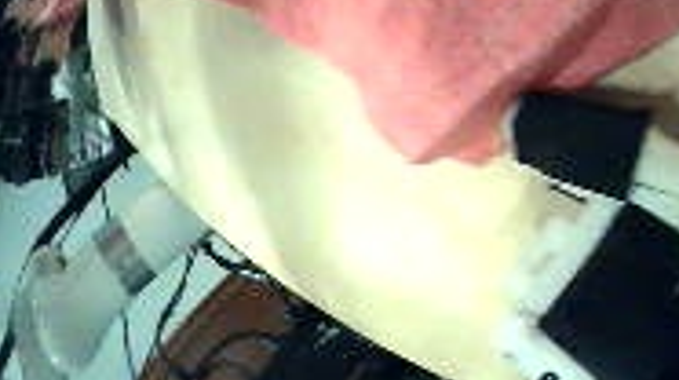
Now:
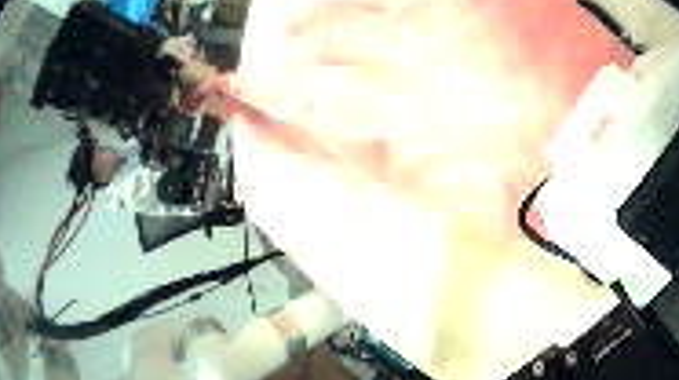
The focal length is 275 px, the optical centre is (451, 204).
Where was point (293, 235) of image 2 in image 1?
[122, 110]
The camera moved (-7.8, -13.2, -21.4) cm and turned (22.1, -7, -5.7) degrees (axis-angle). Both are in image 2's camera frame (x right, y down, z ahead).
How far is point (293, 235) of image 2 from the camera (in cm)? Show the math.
Match in image 1: (122, 110)
Lens distortion: too large to triangulate
Estimated depth ≈ 49.4 cm
